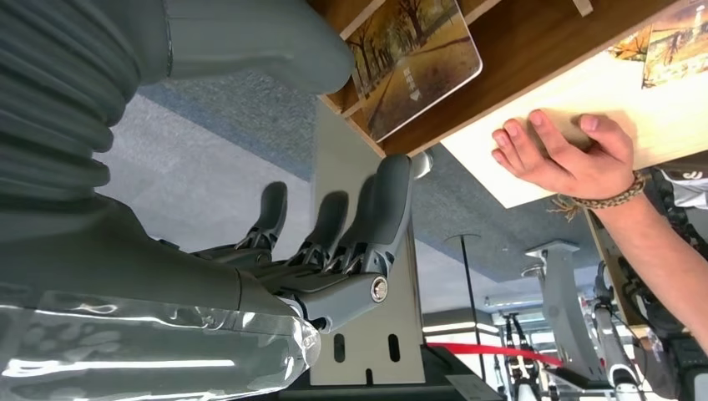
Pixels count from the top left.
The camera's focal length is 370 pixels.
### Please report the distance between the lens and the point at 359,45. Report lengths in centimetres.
16.4 centimetres.

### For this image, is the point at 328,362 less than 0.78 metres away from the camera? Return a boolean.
True

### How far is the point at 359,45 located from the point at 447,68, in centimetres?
I get 5.0 centimetres.

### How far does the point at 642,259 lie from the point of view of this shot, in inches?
About 16.8 inches.

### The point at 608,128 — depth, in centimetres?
It's roughly 34.6 centimetres from the lens.

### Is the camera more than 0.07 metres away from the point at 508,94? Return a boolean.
True

